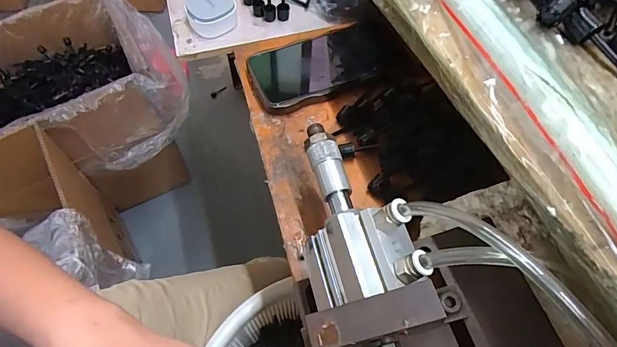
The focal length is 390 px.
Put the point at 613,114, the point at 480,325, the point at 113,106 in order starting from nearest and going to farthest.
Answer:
the point at 613,114
the point at 480,325
the point at 113,106

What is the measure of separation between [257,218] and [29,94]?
711 mm

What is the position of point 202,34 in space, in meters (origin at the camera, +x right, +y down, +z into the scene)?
(-0.125, -0.162, 0.445)

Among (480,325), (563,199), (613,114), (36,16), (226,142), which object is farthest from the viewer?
(226,142)

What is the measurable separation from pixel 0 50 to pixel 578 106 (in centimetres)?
111.3

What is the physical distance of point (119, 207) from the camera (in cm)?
107.1

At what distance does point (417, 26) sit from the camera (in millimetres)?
256

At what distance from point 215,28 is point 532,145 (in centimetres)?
35.4

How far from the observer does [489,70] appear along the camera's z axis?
22.7cm

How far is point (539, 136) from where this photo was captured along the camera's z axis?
0.203 metres

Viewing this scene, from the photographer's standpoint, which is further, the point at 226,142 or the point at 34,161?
the point at 226,142

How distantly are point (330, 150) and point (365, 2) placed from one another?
0.765 ft

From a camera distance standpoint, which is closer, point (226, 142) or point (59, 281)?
point (59, 281)

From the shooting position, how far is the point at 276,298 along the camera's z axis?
487 mm

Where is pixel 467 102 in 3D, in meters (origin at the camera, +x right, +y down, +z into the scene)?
(0.089, -0.040, 0.229)

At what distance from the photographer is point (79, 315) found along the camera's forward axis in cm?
24.5

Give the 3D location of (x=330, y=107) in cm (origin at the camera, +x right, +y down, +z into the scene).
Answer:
(2.1, -6.8, 40.0)

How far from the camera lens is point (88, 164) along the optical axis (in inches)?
33.29

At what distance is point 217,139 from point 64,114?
0.569m

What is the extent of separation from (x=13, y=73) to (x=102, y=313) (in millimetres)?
945

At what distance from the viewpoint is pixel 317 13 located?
1.527 ft

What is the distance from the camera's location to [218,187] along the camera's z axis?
1.249 metres

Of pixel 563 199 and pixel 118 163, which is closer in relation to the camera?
pixel 563 199
